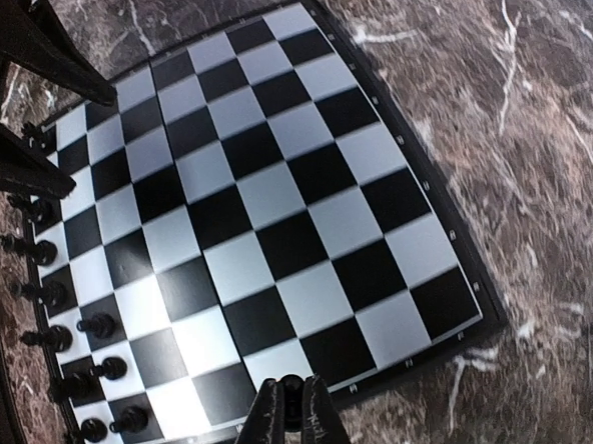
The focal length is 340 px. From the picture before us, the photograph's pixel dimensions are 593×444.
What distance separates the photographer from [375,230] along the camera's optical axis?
0.182 m

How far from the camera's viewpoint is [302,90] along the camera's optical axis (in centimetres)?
21.0

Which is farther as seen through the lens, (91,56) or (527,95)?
(91,56)

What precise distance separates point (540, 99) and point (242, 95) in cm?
22.7

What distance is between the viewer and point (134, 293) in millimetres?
186

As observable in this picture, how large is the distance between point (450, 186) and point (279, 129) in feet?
0.369

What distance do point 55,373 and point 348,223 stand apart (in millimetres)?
216

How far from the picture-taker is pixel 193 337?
0.580ft

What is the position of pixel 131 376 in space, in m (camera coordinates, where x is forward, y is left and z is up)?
(0.173, 0.097, -0.092)

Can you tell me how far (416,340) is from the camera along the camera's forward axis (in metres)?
0.165

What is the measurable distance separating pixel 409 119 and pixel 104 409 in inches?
10.77

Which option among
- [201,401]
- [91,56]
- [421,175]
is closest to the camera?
[201,401]

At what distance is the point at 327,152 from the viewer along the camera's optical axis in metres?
0.197

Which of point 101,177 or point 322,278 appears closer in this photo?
point 322,278

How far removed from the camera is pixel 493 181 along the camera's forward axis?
0.654 ft

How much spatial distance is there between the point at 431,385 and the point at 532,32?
12.02 inches

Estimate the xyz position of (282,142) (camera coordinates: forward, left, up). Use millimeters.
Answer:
(201, 8, 47)

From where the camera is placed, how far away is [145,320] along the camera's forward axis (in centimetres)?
18.1

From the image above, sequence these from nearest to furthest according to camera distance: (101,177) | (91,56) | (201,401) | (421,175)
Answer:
1. (201,401)
2. (421,175)
3. (101,177)
4. (91,56)

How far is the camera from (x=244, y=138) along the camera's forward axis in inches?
8.06

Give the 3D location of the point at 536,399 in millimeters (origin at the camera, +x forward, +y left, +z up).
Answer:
(160, -151, -112)

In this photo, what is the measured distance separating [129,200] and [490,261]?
22.9 cm
